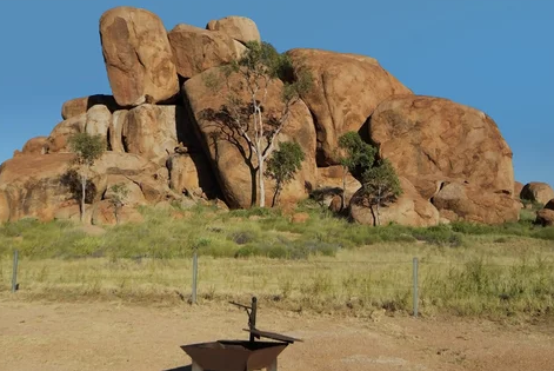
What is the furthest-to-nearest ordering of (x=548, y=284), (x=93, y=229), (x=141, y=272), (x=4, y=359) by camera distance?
(x=93, y=229) → (x=141, y=272) → (x=548, y=284) → (x=4, y=359)

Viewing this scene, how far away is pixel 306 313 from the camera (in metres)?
15.9

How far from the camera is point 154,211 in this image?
40680 mm

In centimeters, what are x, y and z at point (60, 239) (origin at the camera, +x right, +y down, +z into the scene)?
(-1039, 260, 3155)

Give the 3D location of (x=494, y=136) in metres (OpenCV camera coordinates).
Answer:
(15.38, -3.49, 47.65)

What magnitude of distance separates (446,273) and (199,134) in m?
28.9

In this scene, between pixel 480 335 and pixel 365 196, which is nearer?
pixel 480 335

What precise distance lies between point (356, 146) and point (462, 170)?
303 inches

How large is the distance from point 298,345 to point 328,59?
40040mm

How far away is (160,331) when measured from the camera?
45.8 ft

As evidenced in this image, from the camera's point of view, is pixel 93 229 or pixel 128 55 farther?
pixel 128 55

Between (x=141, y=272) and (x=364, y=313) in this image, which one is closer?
(x=364, y=313)

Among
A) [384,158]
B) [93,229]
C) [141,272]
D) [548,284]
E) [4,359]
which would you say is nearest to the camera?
[4,359]

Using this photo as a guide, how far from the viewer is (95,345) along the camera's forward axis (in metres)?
12.4

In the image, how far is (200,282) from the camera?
2000cm

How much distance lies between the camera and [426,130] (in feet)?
153

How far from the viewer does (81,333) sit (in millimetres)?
13475

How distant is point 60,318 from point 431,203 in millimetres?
30202

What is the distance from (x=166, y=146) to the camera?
4925cm

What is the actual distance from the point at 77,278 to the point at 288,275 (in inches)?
269

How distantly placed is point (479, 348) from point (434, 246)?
18.1 meters

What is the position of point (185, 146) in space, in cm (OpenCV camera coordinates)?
(-676, -286, 4878)

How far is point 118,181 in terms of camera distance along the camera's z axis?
143 feet
